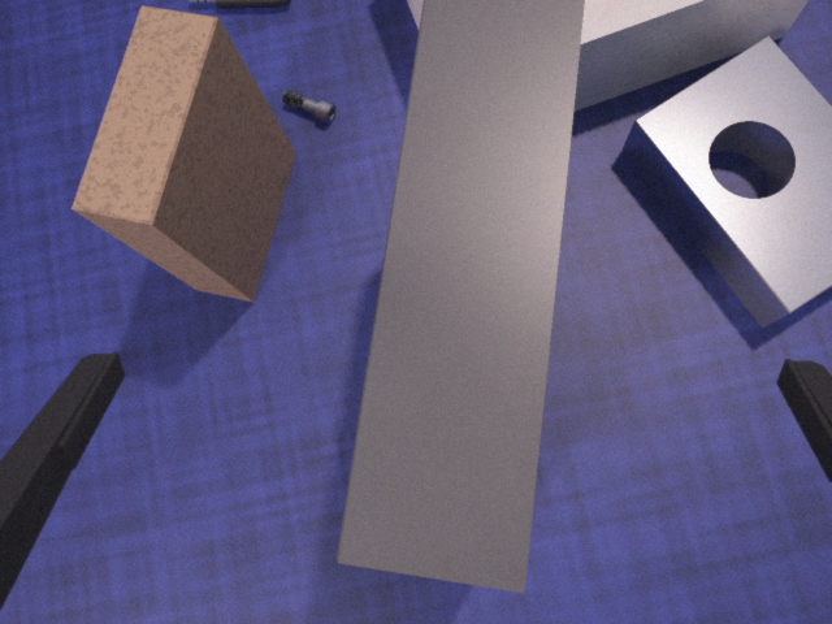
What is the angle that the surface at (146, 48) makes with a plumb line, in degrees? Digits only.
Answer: 90
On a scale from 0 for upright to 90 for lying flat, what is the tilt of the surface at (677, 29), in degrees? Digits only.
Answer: 0
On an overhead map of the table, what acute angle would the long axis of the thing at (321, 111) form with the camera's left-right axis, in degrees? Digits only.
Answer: 25
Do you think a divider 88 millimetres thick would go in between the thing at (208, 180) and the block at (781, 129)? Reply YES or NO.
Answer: YES
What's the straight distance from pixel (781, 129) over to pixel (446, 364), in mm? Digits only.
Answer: 199
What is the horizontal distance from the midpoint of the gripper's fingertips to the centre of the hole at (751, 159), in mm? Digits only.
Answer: 148
